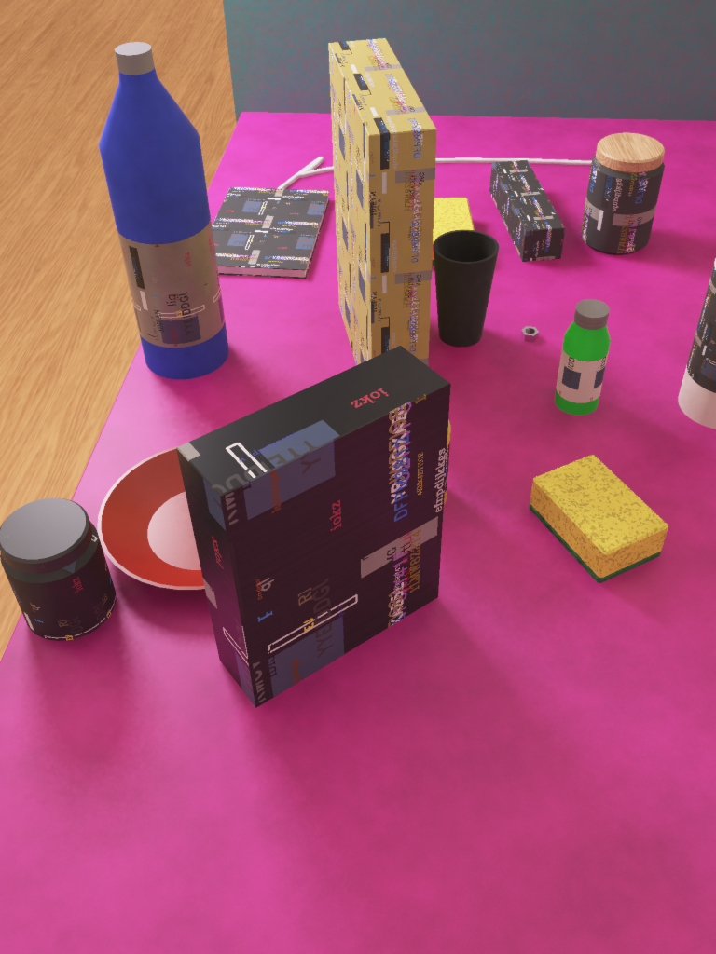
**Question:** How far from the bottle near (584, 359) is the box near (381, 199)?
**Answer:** About 0.246m apart.

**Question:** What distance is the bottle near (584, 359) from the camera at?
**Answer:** About 0.873m.

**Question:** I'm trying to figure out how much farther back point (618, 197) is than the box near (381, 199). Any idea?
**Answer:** It's 0.312m deeper.

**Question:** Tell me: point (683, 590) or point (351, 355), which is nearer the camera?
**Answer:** Point (683, 590), it seems.

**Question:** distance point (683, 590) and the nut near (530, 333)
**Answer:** approx 0.350m

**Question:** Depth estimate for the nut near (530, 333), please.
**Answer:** Approximately 1.002m.

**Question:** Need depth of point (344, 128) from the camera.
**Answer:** Roughly 0.839m.

